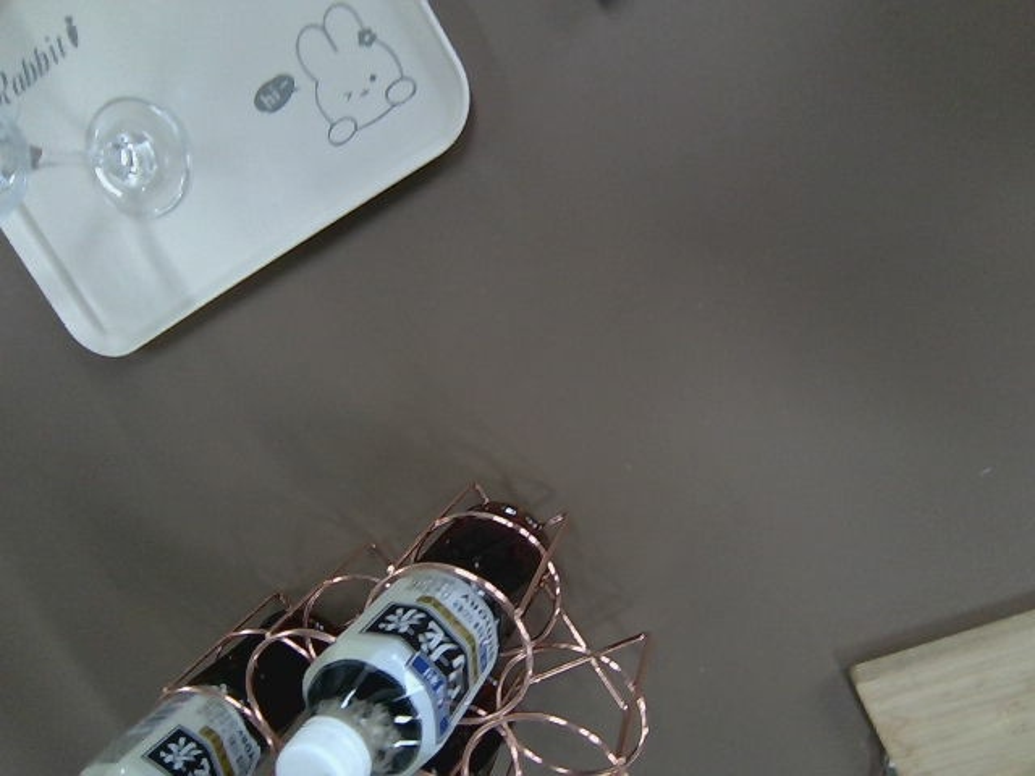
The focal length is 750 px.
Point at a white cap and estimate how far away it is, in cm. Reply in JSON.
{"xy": [325, 747], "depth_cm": 26.1}
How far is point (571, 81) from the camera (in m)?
0.393
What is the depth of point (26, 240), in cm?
48.1
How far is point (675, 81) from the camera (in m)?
0.384
